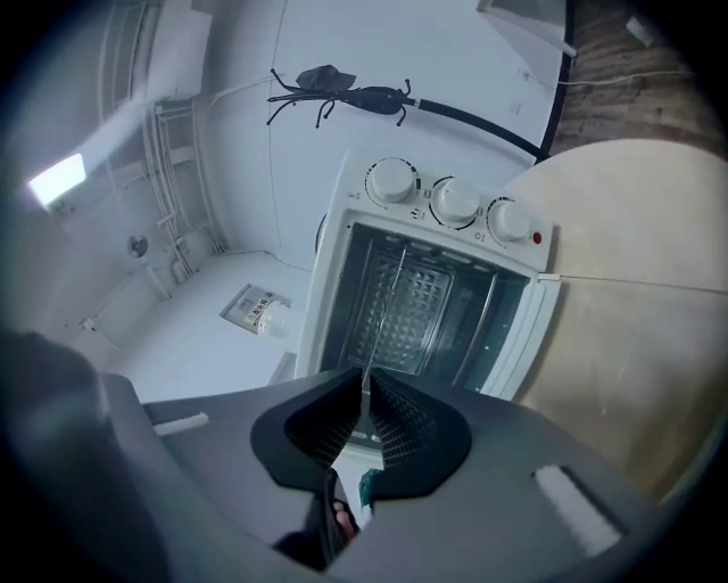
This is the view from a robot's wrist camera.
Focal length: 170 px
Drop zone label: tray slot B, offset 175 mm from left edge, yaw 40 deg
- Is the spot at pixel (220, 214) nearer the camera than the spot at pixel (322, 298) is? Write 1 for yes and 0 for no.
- 0
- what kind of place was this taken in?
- indoor room with white walls
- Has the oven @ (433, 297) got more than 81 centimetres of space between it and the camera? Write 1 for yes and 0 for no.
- 0
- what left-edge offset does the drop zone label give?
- 175 mm
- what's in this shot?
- A gripper with black fingers is in front of an open toaster oven with three knobs, next to a round light-coloured surface, with a black coat stand behind.
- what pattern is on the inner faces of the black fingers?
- a grid of small ridges
